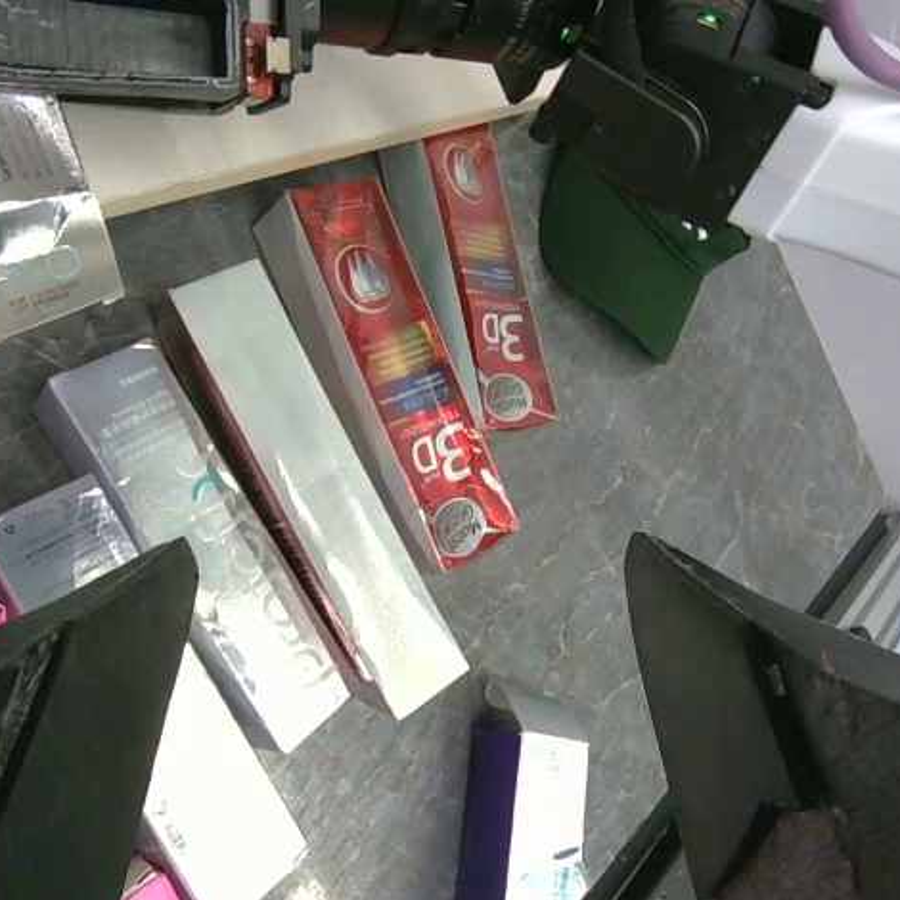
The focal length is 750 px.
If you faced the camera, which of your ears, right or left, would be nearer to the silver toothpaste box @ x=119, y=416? right
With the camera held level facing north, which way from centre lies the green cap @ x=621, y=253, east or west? east
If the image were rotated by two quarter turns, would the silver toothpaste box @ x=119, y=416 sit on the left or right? right
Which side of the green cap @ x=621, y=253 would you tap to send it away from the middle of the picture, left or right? left
